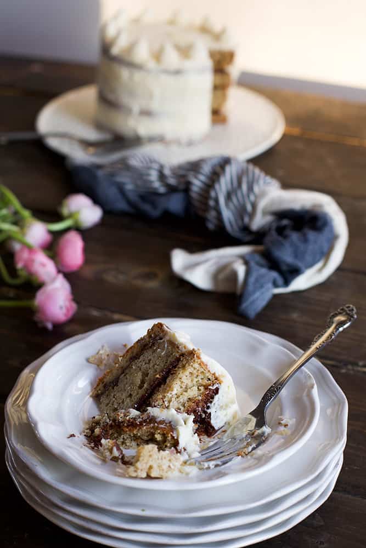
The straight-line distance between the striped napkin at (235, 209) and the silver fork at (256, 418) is 331 mm.
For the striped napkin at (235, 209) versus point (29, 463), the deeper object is the striped napkin at (235, 209).
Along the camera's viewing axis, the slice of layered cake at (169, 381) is 703 mm out.
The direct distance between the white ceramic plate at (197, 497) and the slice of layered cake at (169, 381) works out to 90 mm.
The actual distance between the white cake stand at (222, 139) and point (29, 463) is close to 599 mm.
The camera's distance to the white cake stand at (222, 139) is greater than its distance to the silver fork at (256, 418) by 482 mm.
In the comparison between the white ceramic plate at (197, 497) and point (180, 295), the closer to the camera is the white ceramic plate at (197, 497).
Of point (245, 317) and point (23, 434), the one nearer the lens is point (23, 434).
